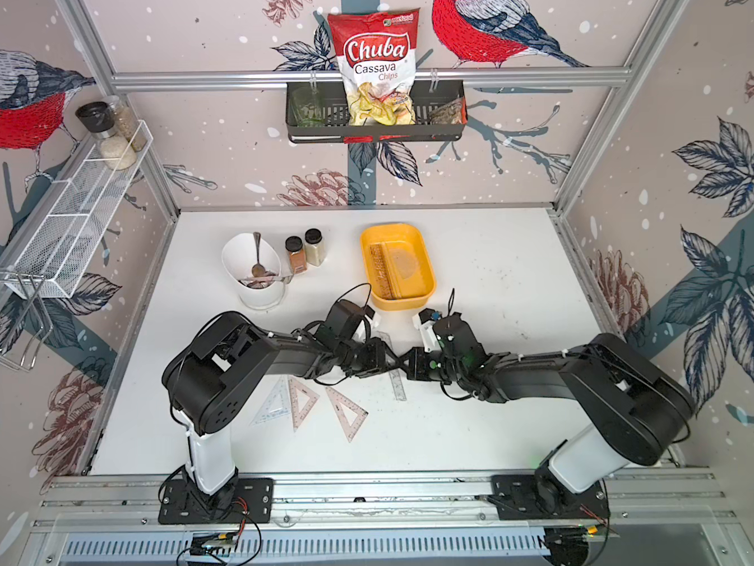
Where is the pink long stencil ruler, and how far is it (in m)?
(380, 261), 1.094 m
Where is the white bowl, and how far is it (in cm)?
(264, 293), 95.4 cm
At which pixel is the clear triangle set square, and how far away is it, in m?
(266, 414), 0.850 m
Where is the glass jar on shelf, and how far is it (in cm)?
(126, 122), 86.3 cm
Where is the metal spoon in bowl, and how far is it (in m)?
(258, 270), 1.027 m
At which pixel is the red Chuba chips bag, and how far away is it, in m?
(377, 63), 0.830 m
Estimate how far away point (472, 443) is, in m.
0.82
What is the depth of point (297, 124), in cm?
92.0
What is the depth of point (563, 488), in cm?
63.3
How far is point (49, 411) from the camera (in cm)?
77.6
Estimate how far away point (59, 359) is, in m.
0.82
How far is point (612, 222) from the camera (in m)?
1.08
